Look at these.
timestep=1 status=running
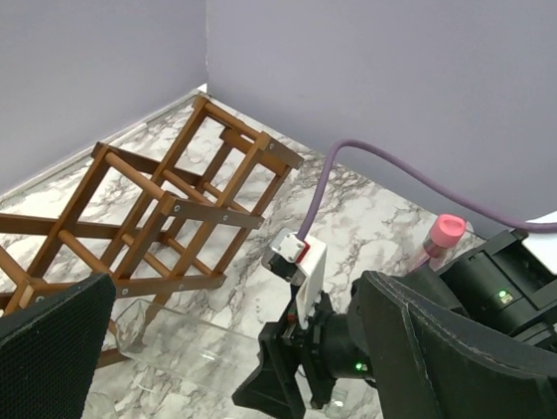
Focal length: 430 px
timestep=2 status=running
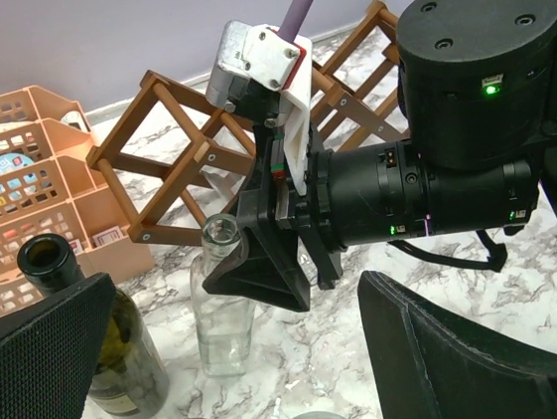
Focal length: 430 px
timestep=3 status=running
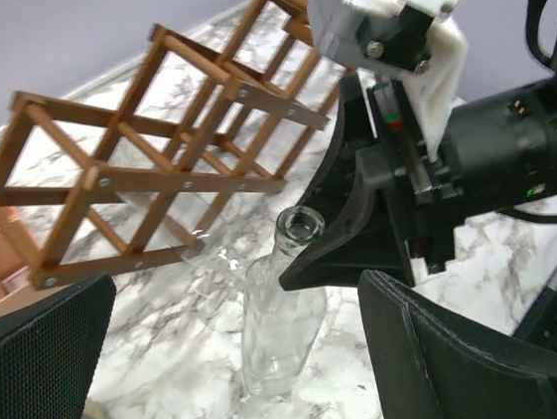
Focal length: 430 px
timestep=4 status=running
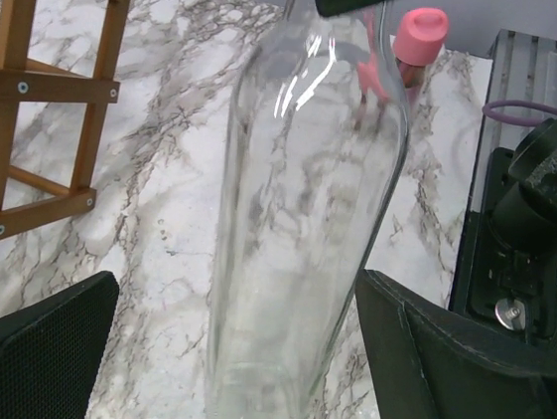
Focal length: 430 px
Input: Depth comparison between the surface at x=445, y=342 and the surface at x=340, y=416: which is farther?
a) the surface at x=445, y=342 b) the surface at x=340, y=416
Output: b)
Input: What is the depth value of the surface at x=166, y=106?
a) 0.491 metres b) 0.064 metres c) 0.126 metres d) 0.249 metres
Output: a)
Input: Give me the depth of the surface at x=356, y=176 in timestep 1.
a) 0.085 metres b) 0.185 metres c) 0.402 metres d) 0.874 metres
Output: d)
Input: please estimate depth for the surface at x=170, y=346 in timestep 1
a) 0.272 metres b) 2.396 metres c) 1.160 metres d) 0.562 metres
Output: d)
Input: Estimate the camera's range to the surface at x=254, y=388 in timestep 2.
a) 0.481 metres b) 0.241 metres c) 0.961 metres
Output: a)
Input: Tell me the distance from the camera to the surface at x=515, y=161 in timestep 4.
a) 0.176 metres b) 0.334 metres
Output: b)
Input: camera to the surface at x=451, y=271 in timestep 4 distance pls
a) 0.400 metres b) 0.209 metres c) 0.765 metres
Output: a)
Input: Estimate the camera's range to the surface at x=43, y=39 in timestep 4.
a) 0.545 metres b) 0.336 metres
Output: a)
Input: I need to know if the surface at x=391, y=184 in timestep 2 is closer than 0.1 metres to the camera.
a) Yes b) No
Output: b)
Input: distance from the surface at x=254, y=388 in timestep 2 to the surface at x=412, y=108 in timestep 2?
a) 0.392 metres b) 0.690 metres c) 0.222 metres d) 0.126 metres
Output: a)
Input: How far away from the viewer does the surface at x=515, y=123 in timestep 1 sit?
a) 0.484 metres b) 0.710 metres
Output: b)
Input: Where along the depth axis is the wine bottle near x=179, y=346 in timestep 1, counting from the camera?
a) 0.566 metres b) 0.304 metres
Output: a)
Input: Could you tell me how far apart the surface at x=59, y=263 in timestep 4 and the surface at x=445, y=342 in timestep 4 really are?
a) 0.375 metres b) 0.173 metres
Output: a)
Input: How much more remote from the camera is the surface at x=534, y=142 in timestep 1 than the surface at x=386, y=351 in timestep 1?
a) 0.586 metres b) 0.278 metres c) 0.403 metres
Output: a)
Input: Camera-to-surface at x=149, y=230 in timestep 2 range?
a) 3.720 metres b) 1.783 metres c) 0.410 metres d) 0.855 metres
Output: c)
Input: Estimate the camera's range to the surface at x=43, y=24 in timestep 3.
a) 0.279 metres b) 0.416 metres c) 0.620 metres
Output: c)
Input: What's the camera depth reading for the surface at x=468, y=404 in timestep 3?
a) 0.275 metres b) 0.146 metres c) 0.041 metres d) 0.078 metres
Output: d)
